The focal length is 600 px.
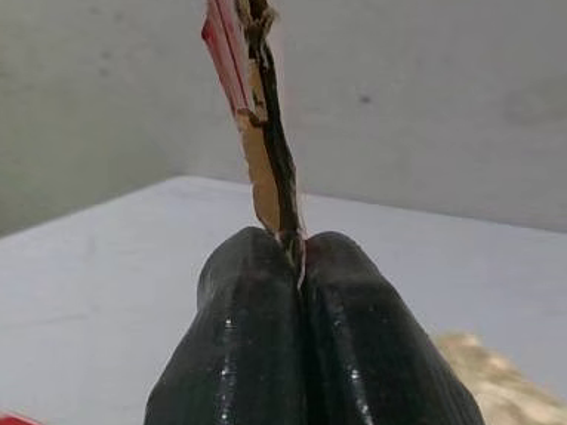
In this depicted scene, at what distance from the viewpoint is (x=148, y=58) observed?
32.36 inches

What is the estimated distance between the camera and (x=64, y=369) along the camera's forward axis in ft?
1.074

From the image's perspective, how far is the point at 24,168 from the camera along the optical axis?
2.996ft

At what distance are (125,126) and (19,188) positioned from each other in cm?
22.4

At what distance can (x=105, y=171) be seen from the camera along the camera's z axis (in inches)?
34.21

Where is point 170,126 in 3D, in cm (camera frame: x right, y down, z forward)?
(-15.8, -12.0, 83.1)

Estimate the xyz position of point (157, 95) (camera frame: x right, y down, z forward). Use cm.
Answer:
(-17.6, -16.3, 82.7)

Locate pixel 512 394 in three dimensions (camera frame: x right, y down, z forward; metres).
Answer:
(0.103, 0.082, 0.278)

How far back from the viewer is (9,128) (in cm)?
90.7

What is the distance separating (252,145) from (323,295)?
28 millimetres

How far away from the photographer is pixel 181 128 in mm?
828

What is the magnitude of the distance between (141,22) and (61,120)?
0.192 meters

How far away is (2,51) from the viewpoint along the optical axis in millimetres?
881

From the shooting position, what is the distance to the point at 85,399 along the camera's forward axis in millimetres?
301

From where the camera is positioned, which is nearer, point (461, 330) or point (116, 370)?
point (116, 370)

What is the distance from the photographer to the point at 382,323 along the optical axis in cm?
6.9

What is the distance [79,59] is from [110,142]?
4.99 inches

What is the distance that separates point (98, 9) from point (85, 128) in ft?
0.551

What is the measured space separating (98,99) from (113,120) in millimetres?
37
